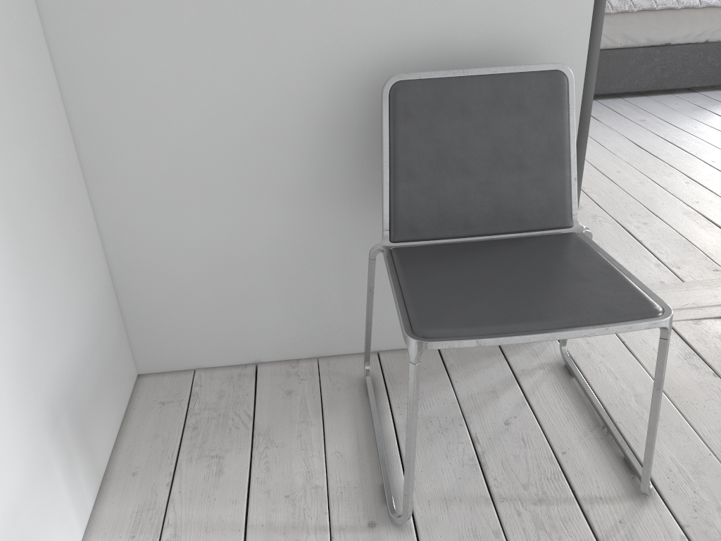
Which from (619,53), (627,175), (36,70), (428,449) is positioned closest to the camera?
(36,70)

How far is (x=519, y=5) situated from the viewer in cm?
138

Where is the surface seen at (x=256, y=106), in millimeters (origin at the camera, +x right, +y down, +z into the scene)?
(-238, -372, 1431)

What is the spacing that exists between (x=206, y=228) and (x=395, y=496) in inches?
30.8

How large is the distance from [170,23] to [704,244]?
1.96 m

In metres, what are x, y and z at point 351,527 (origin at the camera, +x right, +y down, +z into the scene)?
(-0.02, 0.53, 1.28)

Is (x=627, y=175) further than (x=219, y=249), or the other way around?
(x=627, y=175)

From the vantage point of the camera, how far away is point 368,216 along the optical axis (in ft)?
5.23

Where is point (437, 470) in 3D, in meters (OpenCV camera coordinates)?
(0.17, 0.45, 1.40)

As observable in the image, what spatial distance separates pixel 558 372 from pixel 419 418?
1.37ft

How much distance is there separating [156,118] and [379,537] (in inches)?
40.5

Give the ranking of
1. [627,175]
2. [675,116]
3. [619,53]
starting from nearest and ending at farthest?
1. [627,175]
2. [675,116]
3. [619,53]

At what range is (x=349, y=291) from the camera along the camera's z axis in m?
1.69

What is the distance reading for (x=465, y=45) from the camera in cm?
141

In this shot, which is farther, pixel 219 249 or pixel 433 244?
pixel 219 249

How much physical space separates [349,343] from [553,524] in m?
0.73

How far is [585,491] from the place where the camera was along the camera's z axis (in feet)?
4.36

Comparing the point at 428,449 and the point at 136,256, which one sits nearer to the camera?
the point at 428,449

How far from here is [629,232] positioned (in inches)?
94.0

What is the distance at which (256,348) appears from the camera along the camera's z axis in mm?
1753

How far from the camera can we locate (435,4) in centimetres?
137

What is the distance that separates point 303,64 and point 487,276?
2.05 ft

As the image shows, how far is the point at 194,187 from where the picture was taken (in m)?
1.51
